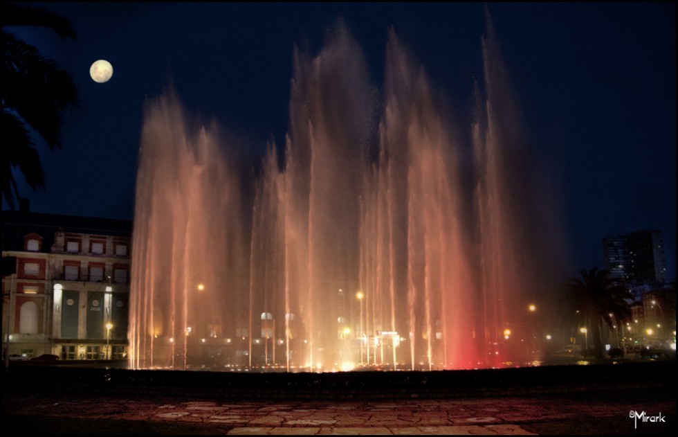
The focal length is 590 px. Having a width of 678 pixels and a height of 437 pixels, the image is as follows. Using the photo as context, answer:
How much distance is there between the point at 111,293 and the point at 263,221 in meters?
24.2

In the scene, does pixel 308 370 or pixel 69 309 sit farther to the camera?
pixel 69 309

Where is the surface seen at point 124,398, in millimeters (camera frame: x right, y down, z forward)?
(-6517, 5457, 17953)

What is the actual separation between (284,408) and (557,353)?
4983 centimetres

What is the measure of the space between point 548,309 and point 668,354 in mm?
27289

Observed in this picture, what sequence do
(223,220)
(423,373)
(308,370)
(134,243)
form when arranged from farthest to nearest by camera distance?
(223,220) > (134,243) > (308,370) > (423,373)

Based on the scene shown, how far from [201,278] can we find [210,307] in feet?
13.8

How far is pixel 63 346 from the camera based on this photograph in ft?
190

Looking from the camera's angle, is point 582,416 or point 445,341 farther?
point 445,341

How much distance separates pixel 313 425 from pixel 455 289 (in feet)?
87.7

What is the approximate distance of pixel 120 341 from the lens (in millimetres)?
60281

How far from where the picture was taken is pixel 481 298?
4378 centimetres

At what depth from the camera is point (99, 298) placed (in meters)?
61.5

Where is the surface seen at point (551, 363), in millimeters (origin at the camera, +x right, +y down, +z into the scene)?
(12324, 8416, 34281)

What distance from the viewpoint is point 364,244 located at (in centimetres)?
4241

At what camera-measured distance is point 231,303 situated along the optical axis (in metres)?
70.4

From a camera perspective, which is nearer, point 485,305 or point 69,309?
point 485,305

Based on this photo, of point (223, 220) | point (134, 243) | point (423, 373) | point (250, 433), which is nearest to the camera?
point (250, 433)

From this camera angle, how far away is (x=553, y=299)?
2581 inches

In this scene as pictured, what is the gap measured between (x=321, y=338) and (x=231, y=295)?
12.0 m

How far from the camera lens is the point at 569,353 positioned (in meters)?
58.7

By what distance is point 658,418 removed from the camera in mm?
12641

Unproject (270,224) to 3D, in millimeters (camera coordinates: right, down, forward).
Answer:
(-5594, 450, 48094)
